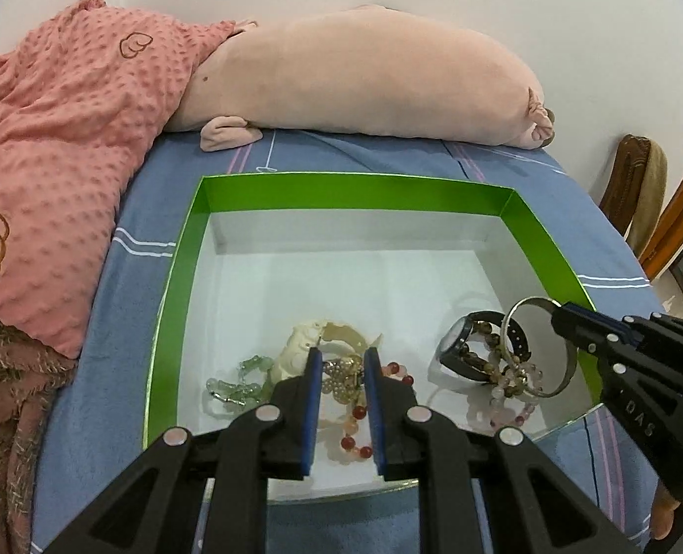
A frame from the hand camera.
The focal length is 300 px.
Operator: What distance is the surface at (348, 474) from the camera at?
[1] 0.228 meters
[2] 0.154 meters
Robot: 2
Operator: Please tell me the depth of the plush pillow located at (366, 80) as seen from the camera.
[1] 0.169 meters
[2] 0.342 meters
Robot: 2
Operator: distance from the plush pillow located at (366, 80) to the surface at (303, 175)?
[1] 0.236 meters
[2] 0.495 meters
[3] 1.040 meters
[4] 2.184 meters
Robot: 1
Operator: Estimate how far the surface at (521, 174) lies from the green box located at (519, 228) in the physical scene.
[1] 0.567 meters
[2] 0.277 meters
[3] 1.160 meters
Robot: 2
Operator: Depth to the green box located at (519, 228), please.
[1] 0.247 meters
[2] 0.052 meters
[3] 0.147 meters
[4] 0.088 meters
Robot: 1
Operator: Does the surface at (521, 174) lie farther from the camera than the surface at (330, 119)?
[1] No
[2] Yes
Robot: 2
Operator: For this image, is the surface at (587, 237) less than 0.3 meters away from the camera?
[1] No
[2] Yes
Robot: 1
Operator: In this image, which is closer: the surface at (485, 199) or the surface at (303, 175)?
[1] the surface at (485, 199)
[2] the surface at (303, 175)
Robot: 2
